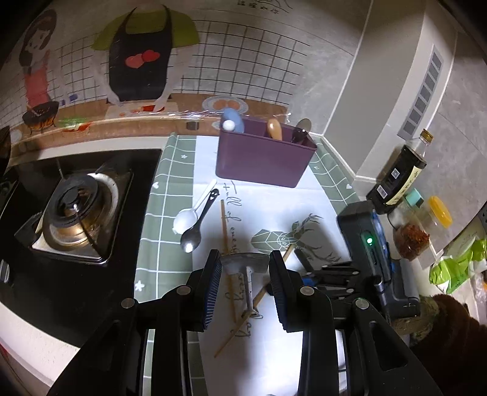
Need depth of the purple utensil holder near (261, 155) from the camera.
Approximately 33.7 cm
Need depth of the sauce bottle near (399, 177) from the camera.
Approximately 33.8 cm
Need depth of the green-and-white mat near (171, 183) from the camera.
Approximately 33.2 cm
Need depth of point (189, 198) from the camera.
Approximately 32.1 cm
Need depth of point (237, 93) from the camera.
Approximately 40.7 cm
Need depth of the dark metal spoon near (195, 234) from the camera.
Approximately 27.7 cm
